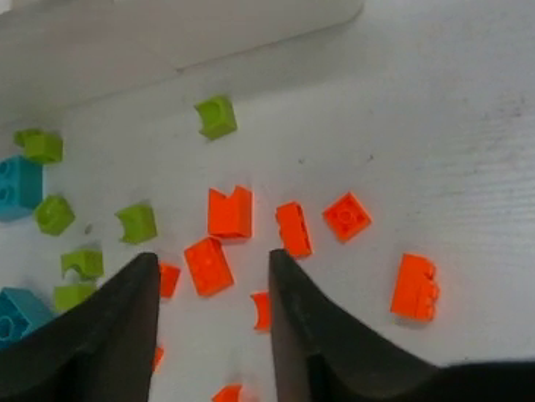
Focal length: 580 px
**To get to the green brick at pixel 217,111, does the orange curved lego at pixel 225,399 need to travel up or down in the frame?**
up

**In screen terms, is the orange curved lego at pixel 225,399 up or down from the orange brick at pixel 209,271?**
down

